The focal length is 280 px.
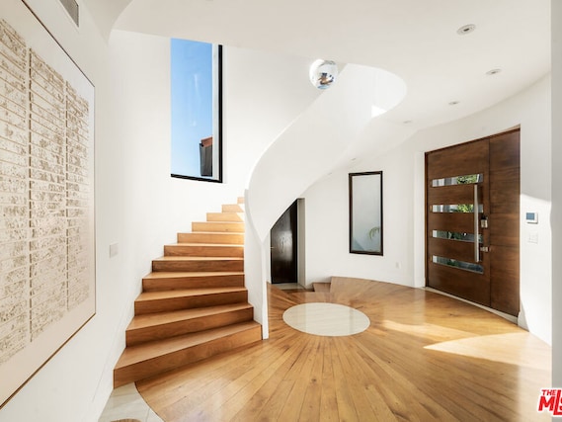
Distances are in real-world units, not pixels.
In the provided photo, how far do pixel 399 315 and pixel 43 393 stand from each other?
395 centimetres

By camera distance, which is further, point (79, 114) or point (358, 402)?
point (358, 402)

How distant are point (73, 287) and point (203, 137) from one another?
4416 mm

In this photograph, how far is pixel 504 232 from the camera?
3794 mm

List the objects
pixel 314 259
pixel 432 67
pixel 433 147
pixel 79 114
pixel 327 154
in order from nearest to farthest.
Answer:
pixel 79 114 → pixel 432 67 → pixel 327 154 → pixel 433 147 → pixel 314 259

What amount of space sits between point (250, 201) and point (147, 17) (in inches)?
73.1

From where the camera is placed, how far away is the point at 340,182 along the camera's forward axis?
21.1ft

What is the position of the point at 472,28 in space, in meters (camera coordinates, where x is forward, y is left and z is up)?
(2.11, -1.41, 1.35)

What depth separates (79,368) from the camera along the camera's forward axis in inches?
59.4

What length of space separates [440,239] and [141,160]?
4.85m

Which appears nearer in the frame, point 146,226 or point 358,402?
point 358,402

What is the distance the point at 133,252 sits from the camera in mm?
2695

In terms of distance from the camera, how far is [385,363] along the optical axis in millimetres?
2663

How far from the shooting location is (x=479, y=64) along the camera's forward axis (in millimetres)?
2655

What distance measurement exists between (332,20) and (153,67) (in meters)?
2.37

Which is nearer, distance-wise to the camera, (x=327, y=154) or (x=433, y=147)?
(x=327, y=154)

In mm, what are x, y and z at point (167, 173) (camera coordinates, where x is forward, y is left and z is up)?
(3861, 1629, 535)

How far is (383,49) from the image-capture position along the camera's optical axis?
7.80ft

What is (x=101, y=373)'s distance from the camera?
1.85m

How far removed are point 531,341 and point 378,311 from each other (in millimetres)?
1639

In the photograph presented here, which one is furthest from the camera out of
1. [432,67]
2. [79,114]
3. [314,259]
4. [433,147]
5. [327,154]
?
[314,259]

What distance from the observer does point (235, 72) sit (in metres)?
5.62

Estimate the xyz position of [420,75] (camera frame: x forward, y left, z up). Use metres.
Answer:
(2.82, -1.38, 1.35)
